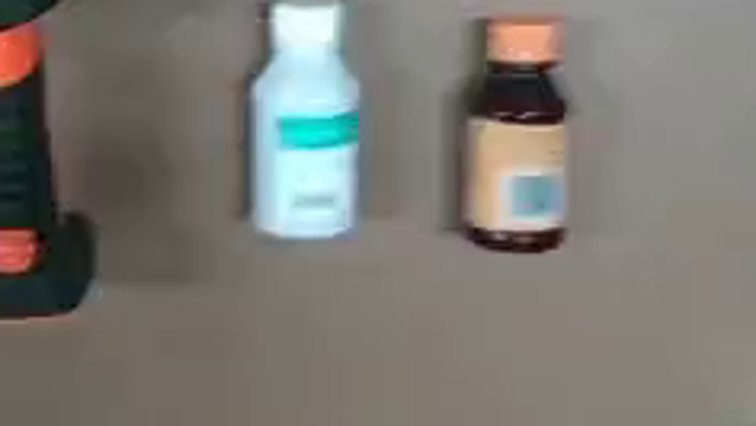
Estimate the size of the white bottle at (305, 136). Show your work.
Actual size ≈ 10.1 cm
Edge pixels: (305, 1), (305, 238)
Apparent size = 238 - 1 = 237 px
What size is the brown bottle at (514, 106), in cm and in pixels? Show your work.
Actual size ≈ 9.9 cm
Edge pixels: (514, 20), (514, 251)
Apparent size = 251 - 20 = 231 px
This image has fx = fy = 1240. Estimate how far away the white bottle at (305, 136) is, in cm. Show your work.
Distance from the camera = focal length * actual size / apparent size = 1240 * 10.1 / 237 = 52.8 cm
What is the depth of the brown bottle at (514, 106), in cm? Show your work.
Distance from the camera = focal length * actual size / apparent size = 1240 * 9.9 / 231 = 53.1 cm
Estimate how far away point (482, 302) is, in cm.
58.6
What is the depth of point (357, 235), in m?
0.578
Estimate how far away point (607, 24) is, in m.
0.554
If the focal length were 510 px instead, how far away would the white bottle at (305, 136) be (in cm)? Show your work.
Distance from the camera = focal length * actual size / apparent size = 510 * 10.1 / 237 = 21.7 cm
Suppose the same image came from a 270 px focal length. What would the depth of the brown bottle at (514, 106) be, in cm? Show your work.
Distance from the camera = focal length * actual size / apparent size = 270 * 9.9 / 231 = 11.6 cm
